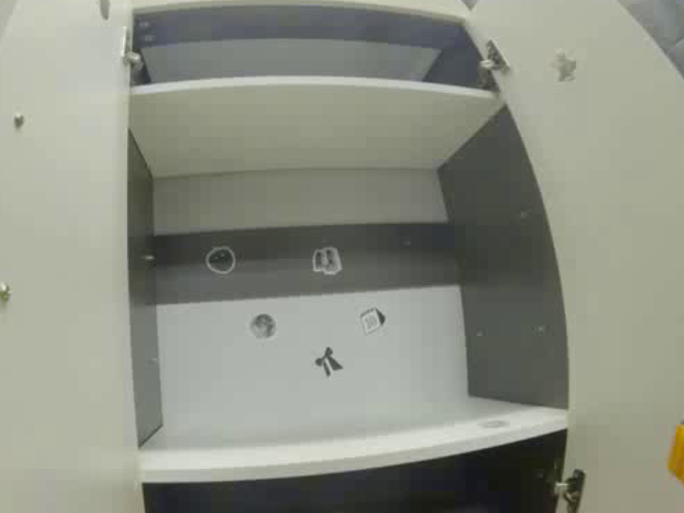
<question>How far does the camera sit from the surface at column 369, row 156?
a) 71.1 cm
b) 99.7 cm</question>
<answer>a)</answer>
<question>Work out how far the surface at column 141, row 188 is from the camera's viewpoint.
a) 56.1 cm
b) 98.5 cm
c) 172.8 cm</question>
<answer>a)</answer>
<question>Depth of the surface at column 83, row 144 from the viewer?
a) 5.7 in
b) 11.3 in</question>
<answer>b)</answer>
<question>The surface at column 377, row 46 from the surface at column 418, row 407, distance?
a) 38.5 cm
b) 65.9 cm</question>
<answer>b)</answer>
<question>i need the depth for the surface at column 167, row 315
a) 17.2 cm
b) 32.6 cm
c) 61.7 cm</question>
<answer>c)</answer>
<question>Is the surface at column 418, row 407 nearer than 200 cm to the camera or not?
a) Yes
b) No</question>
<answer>a)</answer>
